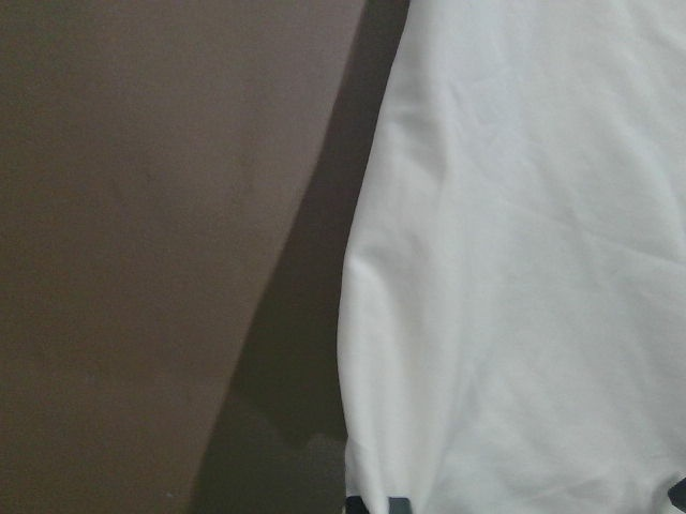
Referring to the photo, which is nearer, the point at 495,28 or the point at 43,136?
the point at 43,136

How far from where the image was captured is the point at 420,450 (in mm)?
164

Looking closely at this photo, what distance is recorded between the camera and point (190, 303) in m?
0.20

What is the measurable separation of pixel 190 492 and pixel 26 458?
0.204ft

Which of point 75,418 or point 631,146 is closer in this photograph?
point 75,418

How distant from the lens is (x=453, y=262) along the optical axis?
0.675ft

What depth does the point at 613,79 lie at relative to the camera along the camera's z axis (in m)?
0.24

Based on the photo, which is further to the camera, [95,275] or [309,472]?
[309,472]

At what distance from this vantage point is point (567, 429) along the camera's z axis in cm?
24.0

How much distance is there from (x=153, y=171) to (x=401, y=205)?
0.10m

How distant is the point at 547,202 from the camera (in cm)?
23.4

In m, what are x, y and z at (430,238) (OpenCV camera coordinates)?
(0.036, -0.009, 0.204)

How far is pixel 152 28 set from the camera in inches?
7.62

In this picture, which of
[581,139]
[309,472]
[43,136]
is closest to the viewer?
[43,136]

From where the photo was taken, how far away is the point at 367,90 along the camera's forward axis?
215 millimetres

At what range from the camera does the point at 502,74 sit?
8.96 inches

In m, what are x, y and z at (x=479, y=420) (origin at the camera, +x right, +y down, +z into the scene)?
(0.062, 0.073, 0.226)

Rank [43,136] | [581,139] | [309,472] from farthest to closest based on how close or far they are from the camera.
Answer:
1. [581,139]
2. [309,472]
3. [43,136]

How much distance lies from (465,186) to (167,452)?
16.6cm

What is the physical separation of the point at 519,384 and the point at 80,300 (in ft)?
0.63

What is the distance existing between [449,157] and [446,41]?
0.05 metres

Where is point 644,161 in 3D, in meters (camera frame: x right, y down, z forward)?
(0.151, -0.049, 0.249)

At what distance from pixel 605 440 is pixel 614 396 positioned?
0.073 ft
